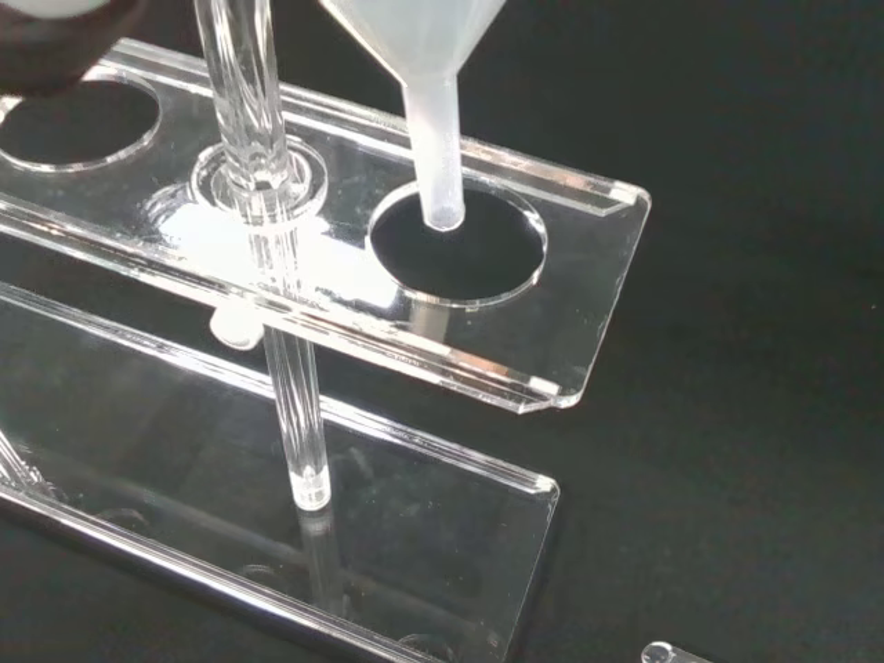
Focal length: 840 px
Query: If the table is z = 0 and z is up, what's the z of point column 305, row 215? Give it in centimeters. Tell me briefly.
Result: It's 18.2 cm up.
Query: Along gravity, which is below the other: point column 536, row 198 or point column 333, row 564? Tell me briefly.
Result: It's point column 333, row 564.
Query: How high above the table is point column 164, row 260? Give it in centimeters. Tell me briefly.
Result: It's 18.1 cm up.
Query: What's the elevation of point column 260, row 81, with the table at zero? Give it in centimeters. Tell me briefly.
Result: It's 20.9 cm up.
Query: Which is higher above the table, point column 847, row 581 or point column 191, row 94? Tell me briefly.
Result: It's point column 191, row 94.
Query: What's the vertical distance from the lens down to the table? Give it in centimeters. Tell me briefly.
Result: It's 33.8 cm up.
